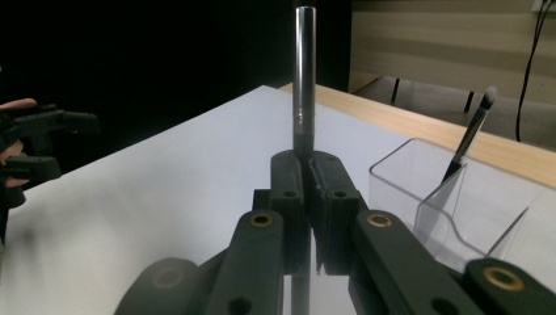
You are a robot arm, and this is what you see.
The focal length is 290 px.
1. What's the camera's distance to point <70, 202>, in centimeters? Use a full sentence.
The depth of point <70, 202> is 40.9 cm.
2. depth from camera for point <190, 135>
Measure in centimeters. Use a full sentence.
Measured from the camera, point <190, 135> is 51.2 cm away.
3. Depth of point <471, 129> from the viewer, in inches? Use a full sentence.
Point <471, 129> appears at a camera distance of 7.6 in.
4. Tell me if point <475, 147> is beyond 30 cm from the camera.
yes
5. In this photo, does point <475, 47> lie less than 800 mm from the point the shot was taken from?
no
